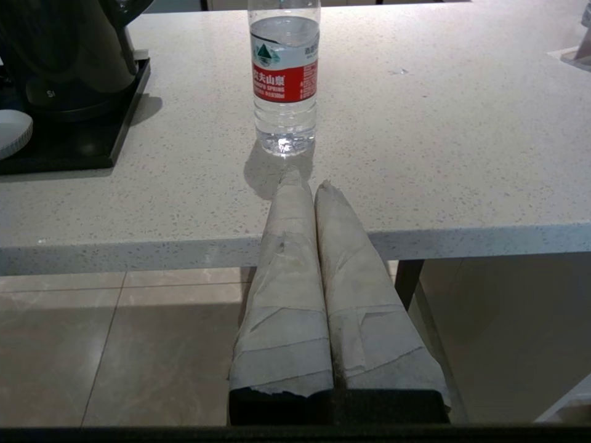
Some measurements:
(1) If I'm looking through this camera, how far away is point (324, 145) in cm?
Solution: 39.2
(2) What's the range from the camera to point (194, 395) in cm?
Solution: 110.5
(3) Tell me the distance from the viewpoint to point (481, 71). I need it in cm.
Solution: 51.0
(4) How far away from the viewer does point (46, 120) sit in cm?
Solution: 43.3
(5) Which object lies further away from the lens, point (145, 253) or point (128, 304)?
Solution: point (128, 304)
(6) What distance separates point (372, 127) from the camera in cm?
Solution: 41.6
